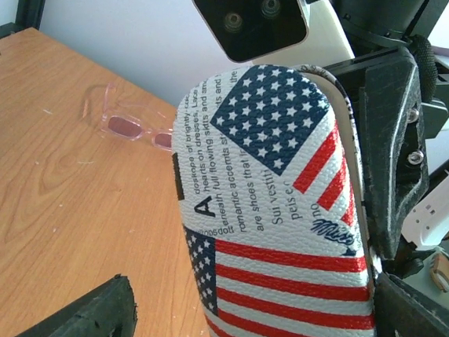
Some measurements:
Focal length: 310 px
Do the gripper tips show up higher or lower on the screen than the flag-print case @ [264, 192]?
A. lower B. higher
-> A
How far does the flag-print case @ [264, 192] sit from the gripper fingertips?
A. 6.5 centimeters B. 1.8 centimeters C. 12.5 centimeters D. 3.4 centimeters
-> D
